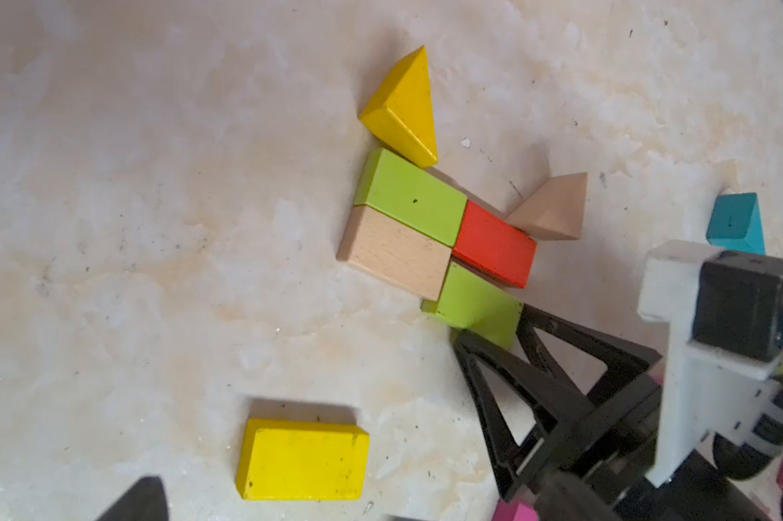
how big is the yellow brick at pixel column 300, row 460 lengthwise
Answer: It's 6.2 cm long.
